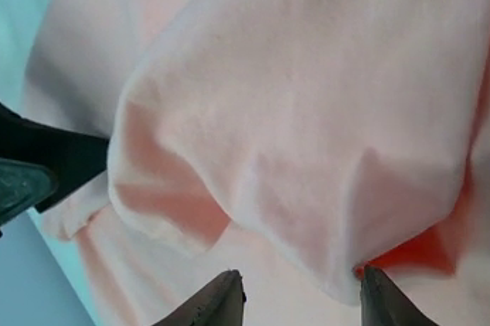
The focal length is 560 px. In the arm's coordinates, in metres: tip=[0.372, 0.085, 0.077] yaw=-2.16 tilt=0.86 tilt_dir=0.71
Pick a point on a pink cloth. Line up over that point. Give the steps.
Pink cloth: pixel (333, 61)
Spot straight below the gripper: (382, 228)
Offset right in the picture ≈ -0.029 m
Offset up in the picture ≈ 0.040 m
Picture right, in the arm's axes = (cos(yaw), sin(yaw)) = (cos(-2.16), sin(-2.16)) = (-0.556, -0.831)
Picture up, in the arm's axes = (-sin(yaw), cos(yaw)) = (0.831, -0.556)
Move = offset right · picture right + offset up · picture up = -0.029 · (-0.556, -0.831) + 0.040 · (0.831, -0.556) = (0.049, 0.002) m
Target = tip + move = (0.372, 0.085) + (0.049, 0.002) = (0.421, 0.087) m
Length of the move = √(0.049² + 0.002²) = 0.049 m
Already lined up (within 0.02 m)? 0.049 ≥ 0.02, so no
